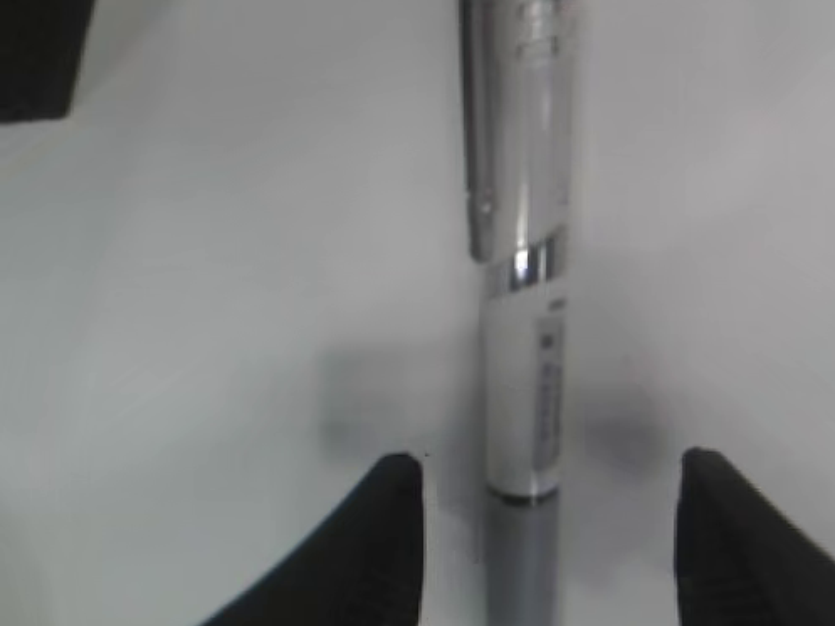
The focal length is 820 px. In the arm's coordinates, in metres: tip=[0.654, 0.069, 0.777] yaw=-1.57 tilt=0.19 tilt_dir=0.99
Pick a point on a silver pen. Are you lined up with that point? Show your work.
Silver pen: pixel (518, 339)
Spot straight below the gripper: (556, 488)
Error right in the picture: about -0.006 m
Error up in the picture: about 0.024 m
Picture right, in the arm's axes = (cos(yaw), sin(yaw)) = (cos(-1.57), sin(-1.57)) = (0.001, -1.000)
Picture up, in the arm's axes = (-sin(yaw), cos(yaw)) = (1.000, 0.001)
Move = error right * picture right + error up * picture up = -0.006 * (0.001, -1.000) + 0.024 * (1.000, 0.001) = (0.024, 0.006) m
Goal = tip + move = (0.654, 0.069) + (0.024, 0.006) = (0.678, 0.075) m
Length of the move = sqrt(0.024^2 + 0.006^2) = 0.025 m
Lined up (within 0.02 m)? 0.025 >= 0.02, so no
